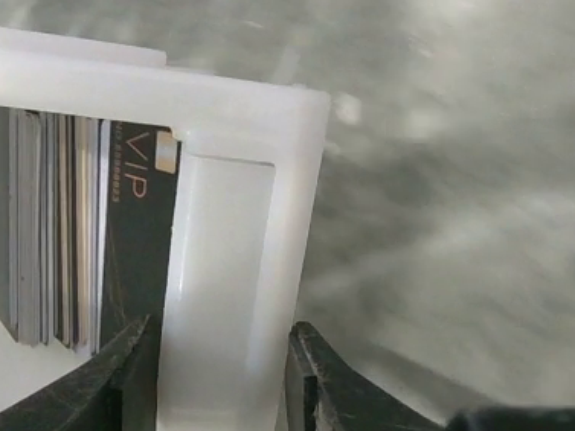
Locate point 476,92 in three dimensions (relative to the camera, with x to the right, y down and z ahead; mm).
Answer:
(40, -26, 133)

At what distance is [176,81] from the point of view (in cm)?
11.7

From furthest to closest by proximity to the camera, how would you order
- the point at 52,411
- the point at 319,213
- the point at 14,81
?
the point at 319,213 > the point at 14,81 > the point at 52,411

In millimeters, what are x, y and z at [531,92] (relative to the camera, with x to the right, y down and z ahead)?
(49, -25, 127)

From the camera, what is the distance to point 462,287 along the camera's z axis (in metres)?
0.137

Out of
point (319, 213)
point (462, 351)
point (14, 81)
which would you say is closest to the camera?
point (14, 81)

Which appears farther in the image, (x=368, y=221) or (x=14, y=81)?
(x=368, y=221)

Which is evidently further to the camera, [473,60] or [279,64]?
[279,64]

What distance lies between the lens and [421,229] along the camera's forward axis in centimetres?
14.2

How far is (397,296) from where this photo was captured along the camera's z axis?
0.483 ft

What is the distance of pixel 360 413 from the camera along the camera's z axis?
0.085 metres

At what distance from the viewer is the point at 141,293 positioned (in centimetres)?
17.8

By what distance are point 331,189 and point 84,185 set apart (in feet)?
0.275

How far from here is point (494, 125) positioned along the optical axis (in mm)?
131

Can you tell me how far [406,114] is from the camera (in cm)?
14.3

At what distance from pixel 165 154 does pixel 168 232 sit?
2.1cm

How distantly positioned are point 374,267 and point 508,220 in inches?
1.35

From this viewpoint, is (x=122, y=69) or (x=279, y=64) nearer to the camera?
(x=122, y=69)

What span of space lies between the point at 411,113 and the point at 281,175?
1.53 inches

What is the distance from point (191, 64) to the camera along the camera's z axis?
0.184m

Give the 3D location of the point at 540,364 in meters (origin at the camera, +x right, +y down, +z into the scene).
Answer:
(0.053, 0.032, 0.128)

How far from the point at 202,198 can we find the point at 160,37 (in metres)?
0.090

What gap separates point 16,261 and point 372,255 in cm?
14.2
